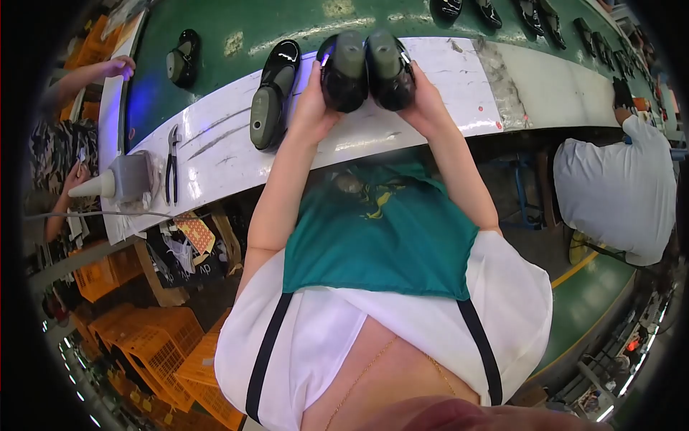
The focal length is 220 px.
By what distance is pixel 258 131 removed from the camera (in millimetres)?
300

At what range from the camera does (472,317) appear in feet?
0.573

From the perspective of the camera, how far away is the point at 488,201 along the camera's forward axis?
0.315 m

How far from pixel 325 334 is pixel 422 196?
0.950ft

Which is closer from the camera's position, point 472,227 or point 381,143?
point 472,227

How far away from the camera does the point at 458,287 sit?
207 millimetres

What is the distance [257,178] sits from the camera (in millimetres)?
399

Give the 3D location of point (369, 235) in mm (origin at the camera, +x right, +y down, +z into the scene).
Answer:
(14, 31, 303)

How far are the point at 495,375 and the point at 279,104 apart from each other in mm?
461

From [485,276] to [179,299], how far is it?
1.080 meters

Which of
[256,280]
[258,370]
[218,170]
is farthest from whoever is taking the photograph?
[218,170]

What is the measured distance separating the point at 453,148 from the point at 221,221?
0.711 meters

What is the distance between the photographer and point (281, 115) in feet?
1.088

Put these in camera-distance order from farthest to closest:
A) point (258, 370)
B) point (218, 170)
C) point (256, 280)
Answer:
point (218, 170) → point (256, 280) → point (258, 370)

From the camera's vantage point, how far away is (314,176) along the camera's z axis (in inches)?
18.13

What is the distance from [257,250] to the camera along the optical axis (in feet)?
1.087

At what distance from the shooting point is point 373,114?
40.7 centimetres

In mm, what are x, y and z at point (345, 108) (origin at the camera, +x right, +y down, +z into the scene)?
(-19, -142, 277)

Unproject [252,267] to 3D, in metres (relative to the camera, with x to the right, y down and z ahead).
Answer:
(-0.169, 0.087, 0.312)

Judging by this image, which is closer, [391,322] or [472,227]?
[391,322]

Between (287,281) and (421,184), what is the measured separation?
13.01 inches

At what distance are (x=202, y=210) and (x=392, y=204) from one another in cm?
54.9
